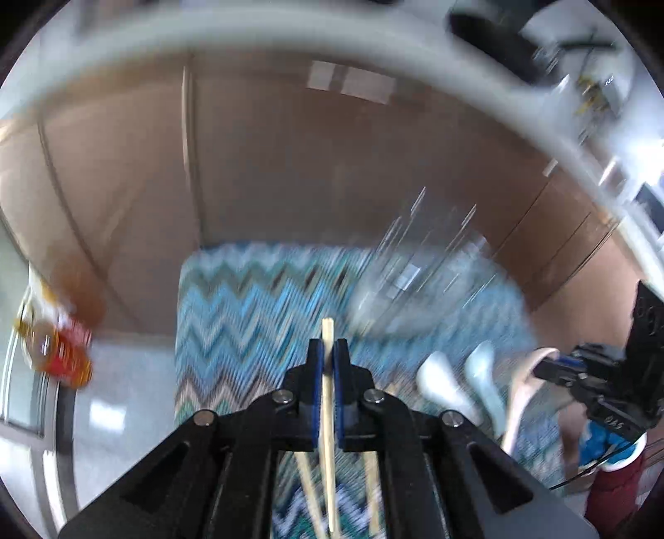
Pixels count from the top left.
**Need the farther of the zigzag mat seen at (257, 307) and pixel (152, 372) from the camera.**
Pixel (152, 372).

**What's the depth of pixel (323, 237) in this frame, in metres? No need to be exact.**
~0.39 m.

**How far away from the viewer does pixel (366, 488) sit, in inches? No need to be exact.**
~8 in.

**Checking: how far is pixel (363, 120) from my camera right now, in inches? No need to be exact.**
~10 in.

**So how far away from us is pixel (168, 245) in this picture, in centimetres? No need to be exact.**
~35 cm.

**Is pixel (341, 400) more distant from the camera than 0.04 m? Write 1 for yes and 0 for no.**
1

